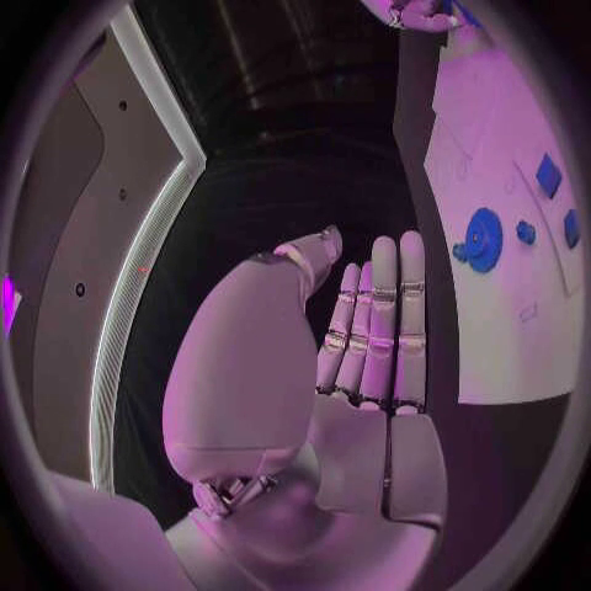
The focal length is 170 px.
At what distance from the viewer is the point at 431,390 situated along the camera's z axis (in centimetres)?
22.5

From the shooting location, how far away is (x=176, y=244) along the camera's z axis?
1.10 meters

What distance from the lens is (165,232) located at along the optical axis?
3.862ft

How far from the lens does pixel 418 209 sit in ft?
1.17

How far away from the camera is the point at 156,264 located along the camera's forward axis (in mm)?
1108

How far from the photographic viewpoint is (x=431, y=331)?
10.46 inches

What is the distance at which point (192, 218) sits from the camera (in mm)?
1154

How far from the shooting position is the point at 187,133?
4.289 ft
